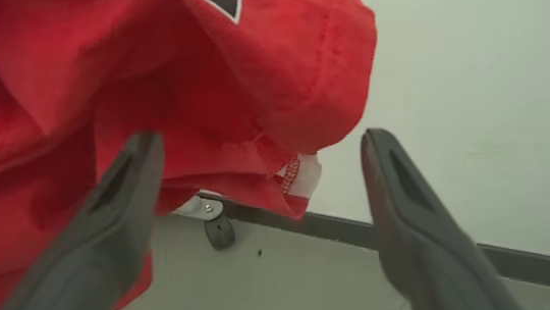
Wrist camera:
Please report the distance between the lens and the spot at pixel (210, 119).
~0.152m
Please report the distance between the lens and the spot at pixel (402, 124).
~0.621m
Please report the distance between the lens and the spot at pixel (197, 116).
~0.152m
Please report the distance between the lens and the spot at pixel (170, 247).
~0.921m
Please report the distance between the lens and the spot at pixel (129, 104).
~0.148m
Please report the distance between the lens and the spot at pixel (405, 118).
~0.615m
